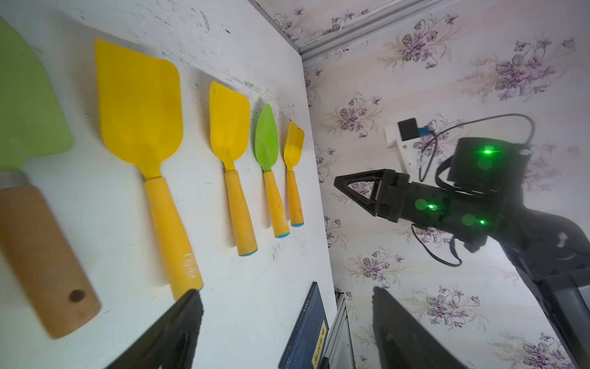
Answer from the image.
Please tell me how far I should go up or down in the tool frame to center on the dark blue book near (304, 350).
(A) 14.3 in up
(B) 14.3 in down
B
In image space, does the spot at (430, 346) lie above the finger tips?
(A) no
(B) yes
A
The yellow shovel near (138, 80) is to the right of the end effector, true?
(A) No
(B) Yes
A
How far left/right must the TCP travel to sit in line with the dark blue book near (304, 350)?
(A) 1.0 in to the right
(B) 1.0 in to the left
A
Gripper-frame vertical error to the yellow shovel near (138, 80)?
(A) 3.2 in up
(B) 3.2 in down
A
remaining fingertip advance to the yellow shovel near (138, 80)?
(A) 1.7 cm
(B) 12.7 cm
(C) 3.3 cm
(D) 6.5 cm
B
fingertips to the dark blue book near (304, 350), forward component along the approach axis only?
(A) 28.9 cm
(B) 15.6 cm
B
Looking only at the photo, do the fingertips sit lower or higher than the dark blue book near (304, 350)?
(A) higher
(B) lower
A
